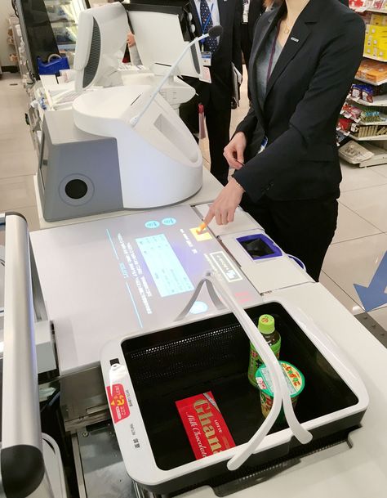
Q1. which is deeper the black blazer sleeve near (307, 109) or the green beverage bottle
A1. The black blazer sleeve.

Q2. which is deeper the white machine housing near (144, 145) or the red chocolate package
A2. The white machine housing.

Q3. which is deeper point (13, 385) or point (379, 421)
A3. Point (379, 421).

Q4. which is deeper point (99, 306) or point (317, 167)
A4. Point (317, 167).

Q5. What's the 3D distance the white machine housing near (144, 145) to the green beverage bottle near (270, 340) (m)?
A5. Approximately 0.63 metres.

